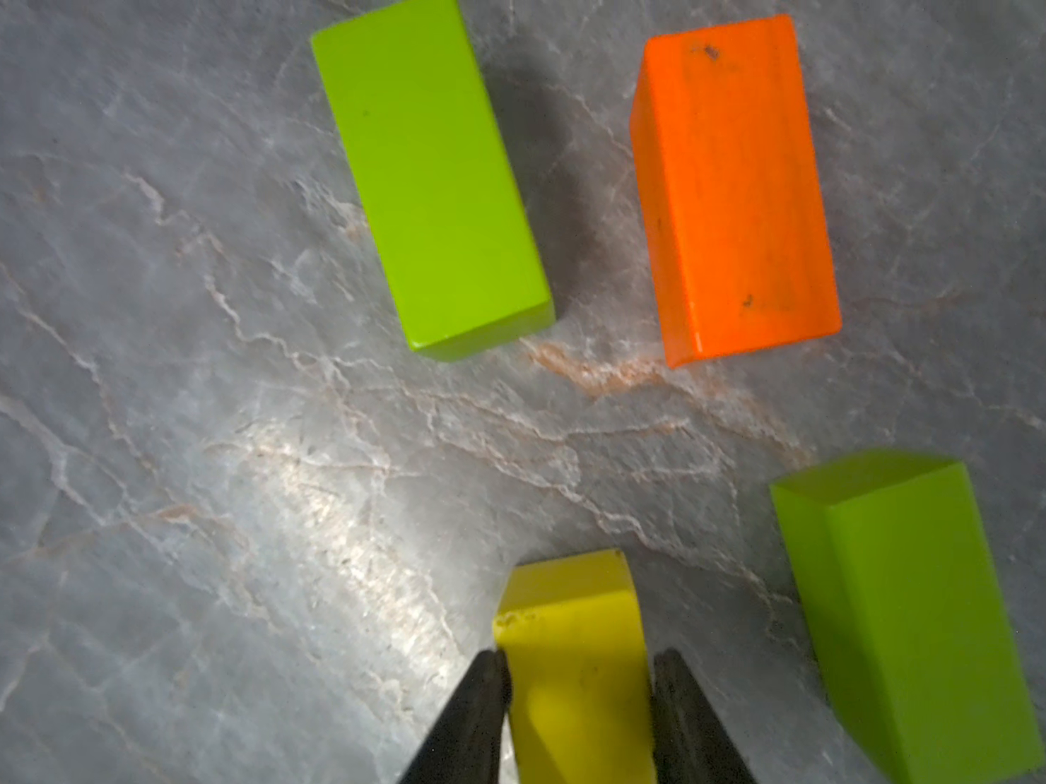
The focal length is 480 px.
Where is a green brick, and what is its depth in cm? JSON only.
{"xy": [433, 184], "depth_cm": 9.2}
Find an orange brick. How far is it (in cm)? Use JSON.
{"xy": [732, 191], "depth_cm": 9.3}
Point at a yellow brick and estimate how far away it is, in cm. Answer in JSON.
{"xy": [569, 594], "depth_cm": 9.5}
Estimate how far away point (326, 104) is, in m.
0.121
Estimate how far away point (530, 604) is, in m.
0.093
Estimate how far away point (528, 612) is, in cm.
9.1
